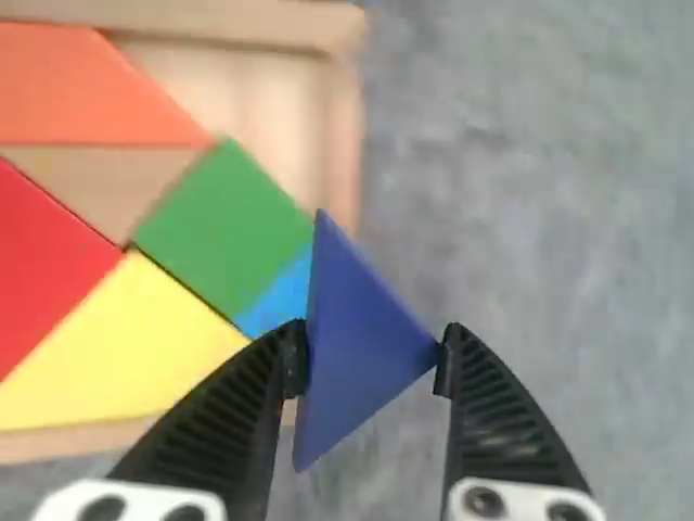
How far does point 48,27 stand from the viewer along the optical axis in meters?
0.105

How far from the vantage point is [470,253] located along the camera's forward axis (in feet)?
0.557

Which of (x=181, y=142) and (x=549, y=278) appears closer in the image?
(x=181, y=142)

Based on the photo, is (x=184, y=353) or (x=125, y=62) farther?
(x=184, y=353)

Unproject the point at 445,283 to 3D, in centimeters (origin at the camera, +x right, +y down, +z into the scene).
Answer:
(3.0, 0.8, 17.0)

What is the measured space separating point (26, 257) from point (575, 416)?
210 millimetres

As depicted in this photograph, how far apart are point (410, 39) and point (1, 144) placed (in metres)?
0.106

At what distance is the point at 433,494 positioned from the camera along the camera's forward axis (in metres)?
0.202

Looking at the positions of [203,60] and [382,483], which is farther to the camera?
[382,483]

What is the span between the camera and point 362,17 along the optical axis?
0.126 meters

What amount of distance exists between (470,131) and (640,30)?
0.070 m

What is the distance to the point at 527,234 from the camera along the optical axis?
0.175 metres

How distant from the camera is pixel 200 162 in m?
0.123

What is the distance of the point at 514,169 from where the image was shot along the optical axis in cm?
16.5

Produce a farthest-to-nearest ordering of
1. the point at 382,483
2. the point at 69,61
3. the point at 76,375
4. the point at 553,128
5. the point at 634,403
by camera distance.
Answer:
the point at 634,403 > the point at 382,483 > the point at 553,128 > the point at 76,375 > the point at 69,61

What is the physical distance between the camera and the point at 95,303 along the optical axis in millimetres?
127

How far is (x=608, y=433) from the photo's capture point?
0.737ft

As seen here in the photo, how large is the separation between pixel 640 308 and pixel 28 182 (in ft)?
0.714

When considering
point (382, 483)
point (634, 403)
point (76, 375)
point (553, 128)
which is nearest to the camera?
point (76, 375)

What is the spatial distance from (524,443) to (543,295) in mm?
108

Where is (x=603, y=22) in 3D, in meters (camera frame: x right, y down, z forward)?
(0.079, -0.077, 0.158)

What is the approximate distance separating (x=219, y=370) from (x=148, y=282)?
0.040m

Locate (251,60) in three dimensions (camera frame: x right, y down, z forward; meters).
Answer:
(-0.027, -0.051, 0.125)
